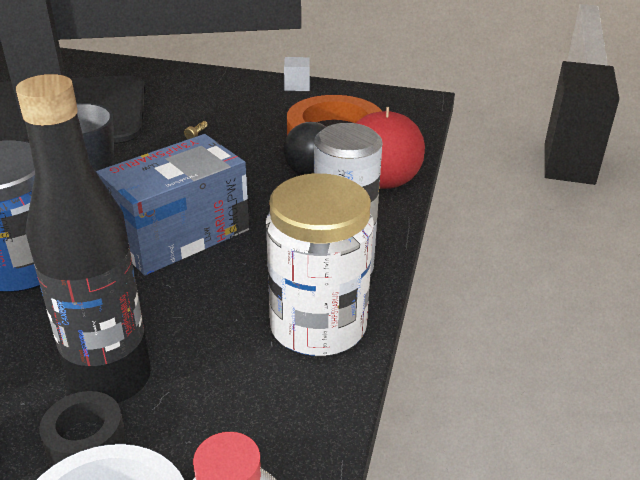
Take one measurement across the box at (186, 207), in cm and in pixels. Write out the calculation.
Physical size ~ 9.8 cm
Edges: (163, 148), (203, 249)
Size in the image = sqrt((203 - 163)**2 + (249 - 148)**2) = 109 px
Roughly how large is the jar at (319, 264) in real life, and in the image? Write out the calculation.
Physical size ~ 13.7 cm
Edges: (319, 173), (319, 355)
Size in the image = 355 - 173 = 182 px
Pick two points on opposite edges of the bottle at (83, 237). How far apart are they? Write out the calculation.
Physical size ~ 5.7 cm
Edges: (30, 248), (125, 229)
Size in the image = sqrt((125 - 30)**2 + (248 - 229)**2) = 97 px
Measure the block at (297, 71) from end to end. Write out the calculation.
Physical size ~ 4.2 cm
Edges: (297, 57), (297, 90)
Size in the image = 90 - 57 = 33 px
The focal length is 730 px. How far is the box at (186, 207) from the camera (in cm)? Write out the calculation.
Depth = focal length * physical size / size in the image = 730 * 9.8 / 109 = 65.6 cm
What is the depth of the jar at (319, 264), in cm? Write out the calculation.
Depth = focal length * physical size / size in the image = 730 * 13.7 / 182 = 55.0 cm
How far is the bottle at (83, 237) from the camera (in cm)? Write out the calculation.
Depth = focal length * physical size / size in the image = 730 * 5.7 / 97 = 42.9 cm
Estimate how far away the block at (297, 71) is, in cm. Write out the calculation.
Depth = focal length * physical size / size in the image = 730 * 4.2 / 33 = 92.9 cm
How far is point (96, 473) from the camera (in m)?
0.432
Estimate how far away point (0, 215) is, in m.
0.568
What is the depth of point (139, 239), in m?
0.615
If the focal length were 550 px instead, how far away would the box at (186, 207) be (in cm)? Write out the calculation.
Depth = focal length * physical size / size in the image = 550 * 9.8 / 109 = 49.4 cm
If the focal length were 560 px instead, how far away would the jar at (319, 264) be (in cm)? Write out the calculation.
Depth = focal length * physical size / size in the image = 560 * 13.7 / 182 = 42.2 cm
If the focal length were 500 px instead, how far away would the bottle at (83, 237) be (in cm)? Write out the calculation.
Depth = focal length * physical size / size in the image = 500 * 5.7 / 97 = 29.4 cm
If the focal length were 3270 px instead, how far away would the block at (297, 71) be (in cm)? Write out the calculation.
Depth = focal length * physical size / size in the image = 3270 * 4.2 / 33 = 416.2 cm
